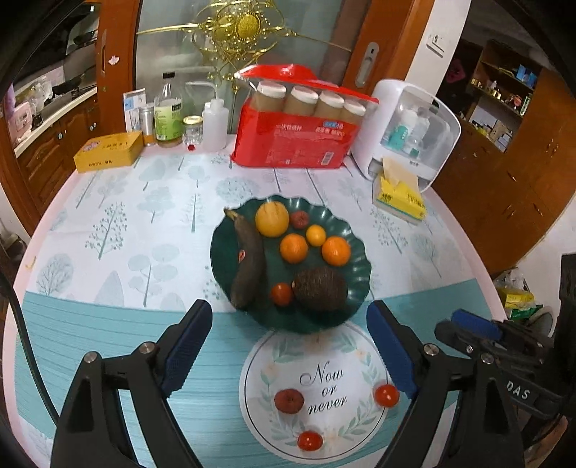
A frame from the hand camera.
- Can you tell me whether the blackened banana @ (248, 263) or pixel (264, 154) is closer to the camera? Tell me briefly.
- Should be the blackened banana @ (248, 263).
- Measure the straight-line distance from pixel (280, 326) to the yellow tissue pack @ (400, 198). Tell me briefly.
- Close to 15.6 inches.
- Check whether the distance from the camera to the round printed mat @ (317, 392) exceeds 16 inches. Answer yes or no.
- No
